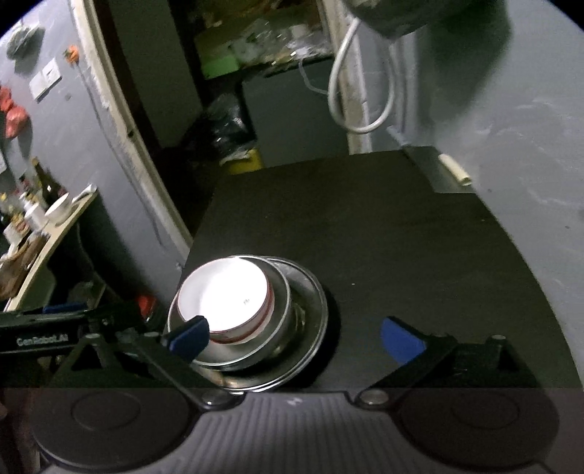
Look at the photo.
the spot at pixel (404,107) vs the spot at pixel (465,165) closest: the spot at pixel (465,165)
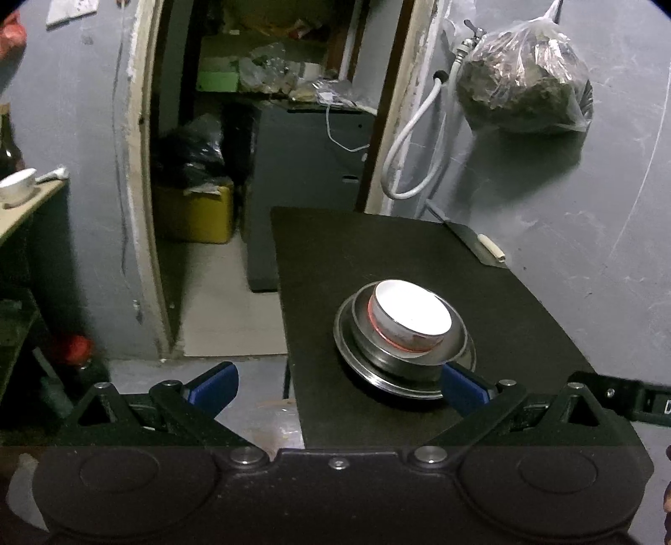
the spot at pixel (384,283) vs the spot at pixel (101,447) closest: the spot at pixel (101,447)
